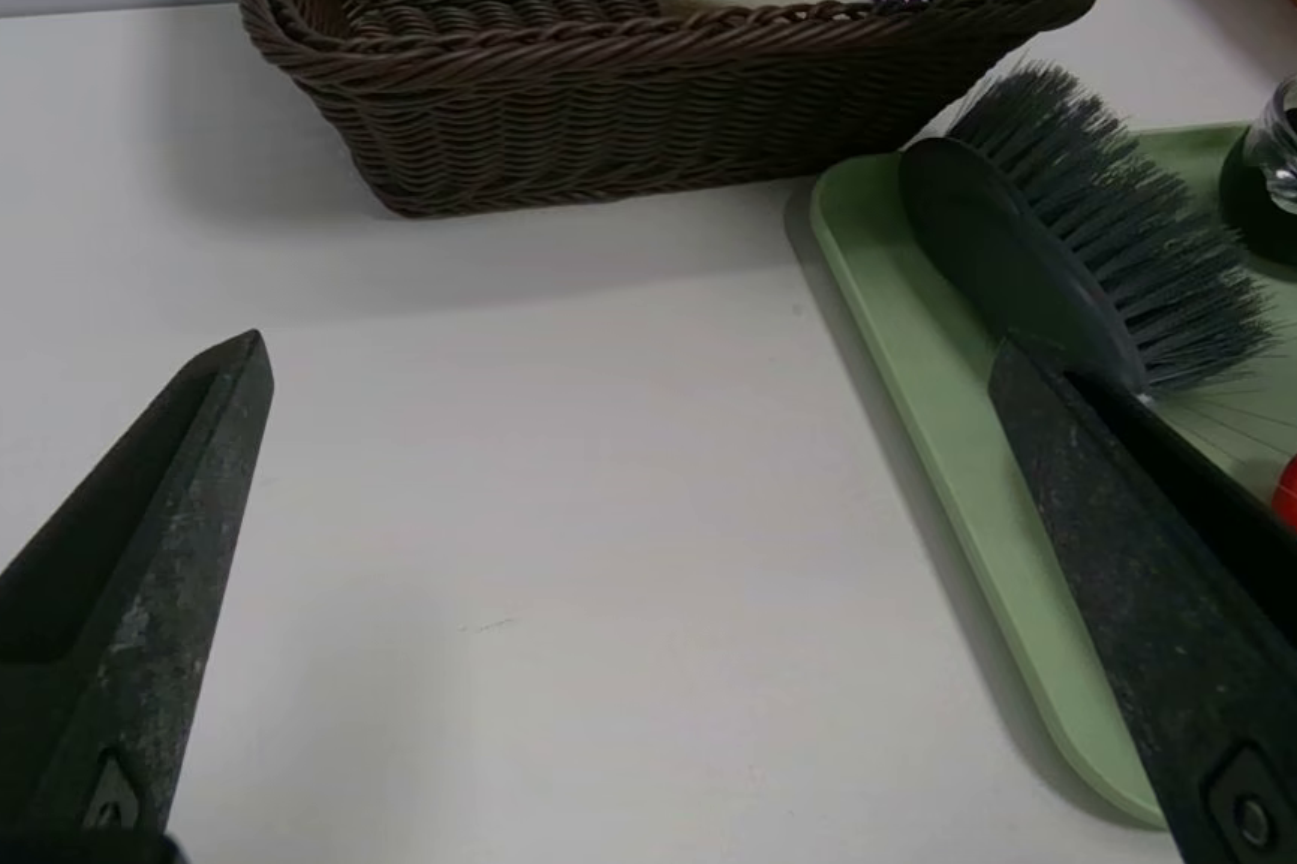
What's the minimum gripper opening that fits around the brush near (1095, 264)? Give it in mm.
86 mm
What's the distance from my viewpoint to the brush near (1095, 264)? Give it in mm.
327 mm
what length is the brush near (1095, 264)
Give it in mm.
132 mm
